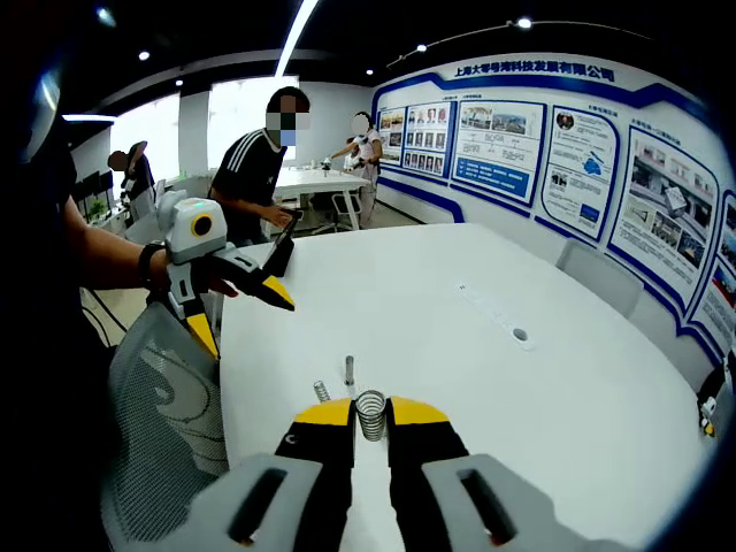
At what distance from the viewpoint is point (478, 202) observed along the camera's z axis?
2.458 metres

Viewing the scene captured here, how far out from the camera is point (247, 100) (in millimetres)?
3055

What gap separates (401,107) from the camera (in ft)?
10.547

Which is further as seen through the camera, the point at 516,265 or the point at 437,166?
the point at 437,166

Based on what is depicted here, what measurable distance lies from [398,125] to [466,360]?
4112mm

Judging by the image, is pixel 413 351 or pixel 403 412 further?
pixel 413 351

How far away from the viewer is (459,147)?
8.092 ft

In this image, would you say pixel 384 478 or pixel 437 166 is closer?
pixel 384 478

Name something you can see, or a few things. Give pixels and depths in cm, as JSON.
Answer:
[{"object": "spring", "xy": [370, 414], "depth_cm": 11.2}]

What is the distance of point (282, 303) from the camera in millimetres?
256

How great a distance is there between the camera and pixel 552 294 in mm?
631

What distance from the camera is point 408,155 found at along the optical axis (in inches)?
134.60

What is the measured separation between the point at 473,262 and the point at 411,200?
3.149 m

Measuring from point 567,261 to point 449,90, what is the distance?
2802 millimetres

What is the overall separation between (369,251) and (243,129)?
4443 mm

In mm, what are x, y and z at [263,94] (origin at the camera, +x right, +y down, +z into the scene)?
(-2004, -3490, 3123)

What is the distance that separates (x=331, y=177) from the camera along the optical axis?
7.977 feet

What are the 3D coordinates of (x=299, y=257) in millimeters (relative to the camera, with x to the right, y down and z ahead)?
(-225, -82, 725)
